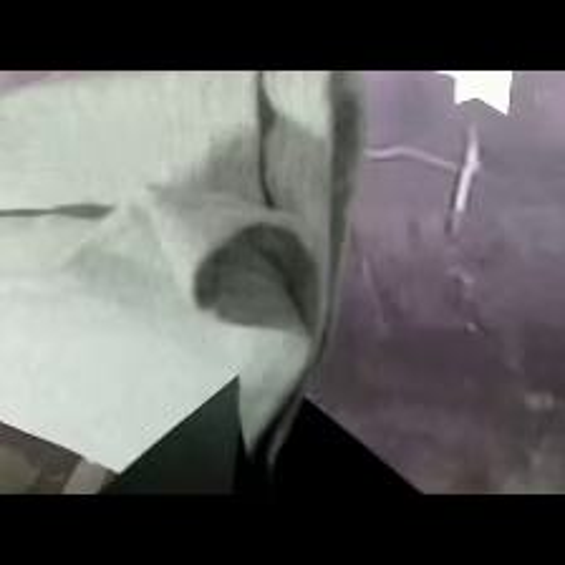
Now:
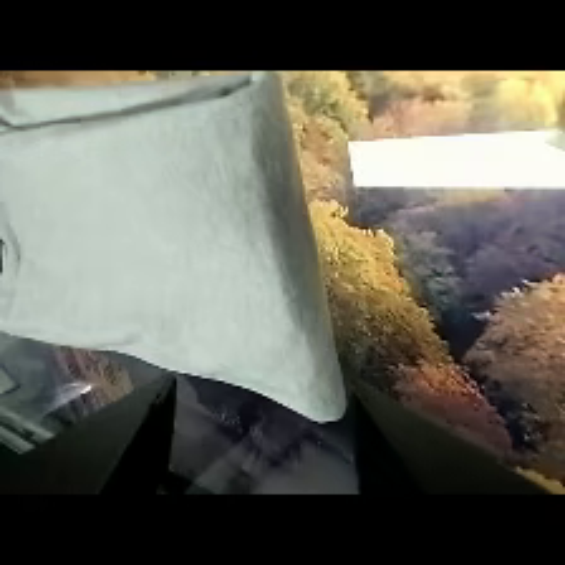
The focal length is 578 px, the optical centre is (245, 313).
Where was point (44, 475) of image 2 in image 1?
on the gripper
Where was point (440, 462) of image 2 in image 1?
on the gripper
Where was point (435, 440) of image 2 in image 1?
on the gripper
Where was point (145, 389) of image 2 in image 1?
on the gripper
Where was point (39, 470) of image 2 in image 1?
on the gripper
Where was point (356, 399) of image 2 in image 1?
on the gripper
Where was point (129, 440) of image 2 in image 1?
on the gripper
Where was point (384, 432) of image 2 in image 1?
on the gripper
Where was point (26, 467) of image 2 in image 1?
on the gripper
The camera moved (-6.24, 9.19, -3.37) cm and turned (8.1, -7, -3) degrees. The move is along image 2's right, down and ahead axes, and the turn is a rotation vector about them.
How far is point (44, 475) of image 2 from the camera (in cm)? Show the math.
In image 1: it moves with the camera, so can't triangulate
Depth ≈ 10.3 cm
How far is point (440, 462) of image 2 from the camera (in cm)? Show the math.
In image 1: it moves with the camera, so can't triangulate
Depth ≈ 11.0 cm
